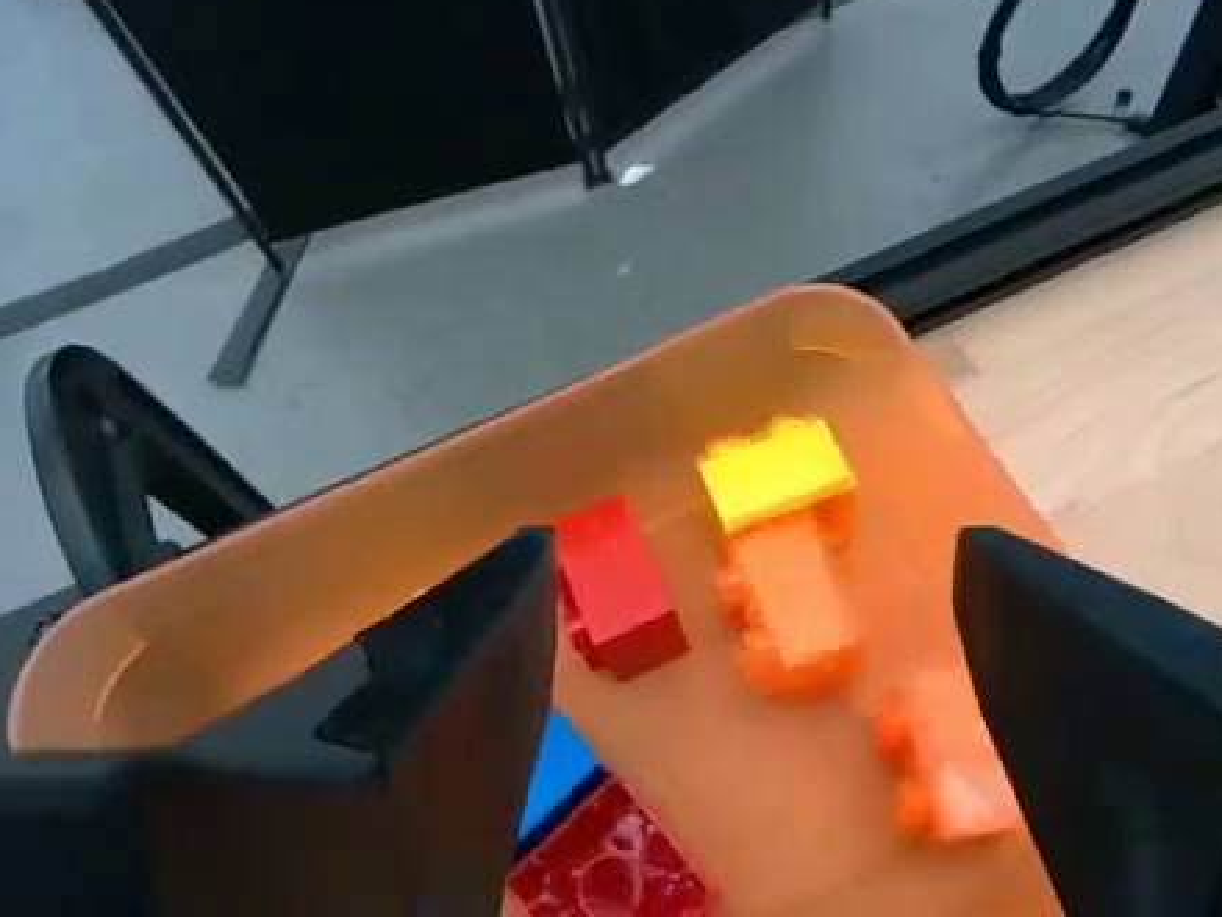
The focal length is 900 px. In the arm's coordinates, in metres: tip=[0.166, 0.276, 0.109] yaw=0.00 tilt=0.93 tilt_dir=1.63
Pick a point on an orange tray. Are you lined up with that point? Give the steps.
Orange tray: pixel (756, 773)
Going straight down, the gripper lands at: (757, 778)
Error right in the image ≈ 0.000 m
Error up in the image ≈ 0.001 m
Image right, in the arm's axes = (cos(yaw), sin(yaw)) = (cos(0.00), sin(0.00)) = (1.000, 0.000)
Image up, in the arm's axes = (-sin(yaw), cos(yaw)) = (0.000, 1.000)
Move = error right * image right + error up * image up = 0.000 * (1.000, 0.000) + 0.001 * (0.000, 1.000) = (0.000, 0.001) m
New position = tip + move = (0.166, 0.276) + (0.000, 0.001) = (0.166, 0.277) m
Distance to move = sqrt(0.000^2 + 0.001^2) = 0.001 m
Lined up (within 0.02 m)? 0.001 < 0.02, so yes
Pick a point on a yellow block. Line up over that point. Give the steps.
Yellow block: pixel (776, 473)
Going straight down, the gripper lands at: (757, 778)
Error right in the image ≈ 0.008 m
Error up in the image ≈ 0.058 m
Image right, in the arm's axes = (cos(yaw), sin(yaw)) = (cos(0.00), sin(0.00)) = (1.000, 0.000)
Image up, in the arm's axes = (-sin(yaw), cos(yaw)) = (0.000, 1.000)
Move = error right * image right + error up * image up = 0.008 * (1.000, 0.000) + 0.058 * (0.000, 1.000) = (0.008, 0.058) m
New position = tip + move = (0.166, 0.276) + (0.008, 0.058) = (0.174, 0.334) m
Distance to move = sqrt(0.008^2 + 0.058^2) = 0.059 m
Lined up already (within 0.02 m)? 0.059 >= 0.02, so no
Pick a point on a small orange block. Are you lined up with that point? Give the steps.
Small orange block: pixel (953, 790)
Going straight down, the gripper lands at: (757, 778)
Error right in the image ≈ 0.036 m
Error up in the image ≈ -0.009 m
Image right, in the arm's axes = (cos(yaw), sin(yaw)) = (cos(0.00), sin(0.00)) = (1.000, 0.000)
Image up, in the arm's axes = (-sin(yaw), cos(yaw)) = (0.000, 1.000)
Move = error right * image right + error up * image up = 0.036 * (1.000, 0.000) + (-0.009) * (0.000, 1.000) = (0.036, -0.009) m
New position = tip + move = (0.166, 0.276) + (0.036, -0.009) = (0.202, 0.267) m
Distance to move = sqrt(0.036^2 + (-0.009)^2) = 0.037 m
Lined up (within 0.02 m)? 0.037 >= 0.02, so no
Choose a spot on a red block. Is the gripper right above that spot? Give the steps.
Red block: pixel (620, 615)
Going straight down, the gripper lands at: (757, 778)
Error right in the image ≈ -0.028 m
Error up in the image ≈ 0.029 m
Image right, in the arm's axes = (cos(yaw), sin(yaw)) = (cos(0.00), sin(0.00)) = (1.000, 0.000)
Image up, in the arm's axes = (-sin(yaw), cos(yaw)) = (0.000, 1.000)
Move = error right * image right + error up * image up = -0.028 * (1.000, 0.000) + 0.029 * (0.000, 1.000) = (-0.028, 0.029) m
New position = tip + move = (0.166, 0.276) + (-0.028, 0.029) = (0.138, 0.305) m
Distance to move = sqrt((-0.028)^2 + 0.029^2) = 0.040 m
Lined up (within 0.02 m)? 0.040 >= 0.02, so no
